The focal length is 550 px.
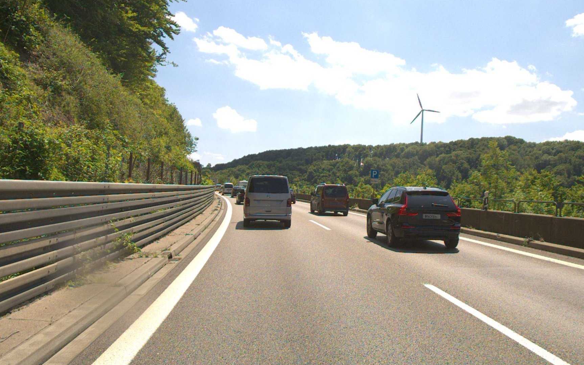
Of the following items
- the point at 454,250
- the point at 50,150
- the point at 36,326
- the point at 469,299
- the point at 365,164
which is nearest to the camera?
the point at 36,326

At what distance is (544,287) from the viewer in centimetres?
886

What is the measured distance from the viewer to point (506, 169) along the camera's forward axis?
1200 inches

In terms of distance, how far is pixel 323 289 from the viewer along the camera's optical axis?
27.1 ft

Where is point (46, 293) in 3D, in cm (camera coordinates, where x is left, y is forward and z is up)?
(303, 673, -131)

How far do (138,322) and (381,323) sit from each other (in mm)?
2753

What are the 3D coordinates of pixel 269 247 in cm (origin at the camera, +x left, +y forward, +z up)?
(58, 1405, -160)

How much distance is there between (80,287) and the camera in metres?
7.44

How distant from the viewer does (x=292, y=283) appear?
8.84 meters

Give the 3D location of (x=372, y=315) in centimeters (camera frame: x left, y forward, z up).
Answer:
(-98, 664, -155)

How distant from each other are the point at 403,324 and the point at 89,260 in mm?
4662

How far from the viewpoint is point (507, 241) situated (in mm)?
16771

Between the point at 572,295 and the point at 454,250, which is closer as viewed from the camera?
the point at 572,295

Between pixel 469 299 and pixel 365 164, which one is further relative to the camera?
pixel 365 164

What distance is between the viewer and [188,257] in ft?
38.8

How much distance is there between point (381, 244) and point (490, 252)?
3.03 m

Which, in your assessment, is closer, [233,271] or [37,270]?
[37,270]

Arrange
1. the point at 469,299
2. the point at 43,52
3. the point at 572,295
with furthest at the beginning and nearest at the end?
the point at 43,52, the point at 572,295, the point at 469,299

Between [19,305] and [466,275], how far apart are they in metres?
7.37

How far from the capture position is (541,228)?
16.1 m

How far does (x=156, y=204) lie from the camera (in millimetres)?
13571

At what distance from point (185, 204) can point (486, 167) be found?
1836 centimetres

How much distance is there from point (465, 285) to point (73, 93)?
18.3m
